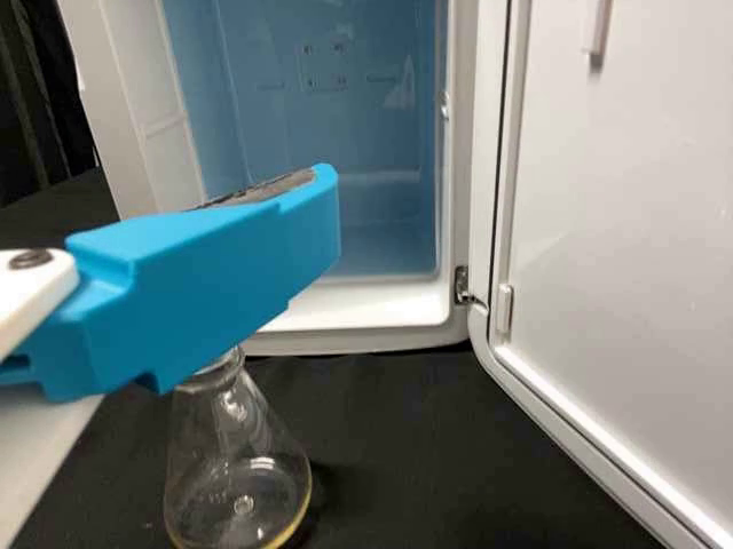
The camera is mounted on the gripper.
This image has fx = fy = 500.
Quick one: depth of the flask at pixel (x=235, y=469), in cm? A rough figure will do.
=> 27 cm
Which one is farther, camera-wise: the surface at (x=688, y=211) or the surface at (x=355, y=176)?
=> The surface at (x=355, y=176)
From the camera, how far is the surface at (x=89, y=444), in cm? A rough figure will do.
=> 35 cm
From the camera, how far is the surface at (x=386, y=65), in cm? A rough figure will do.
=> 49 cm
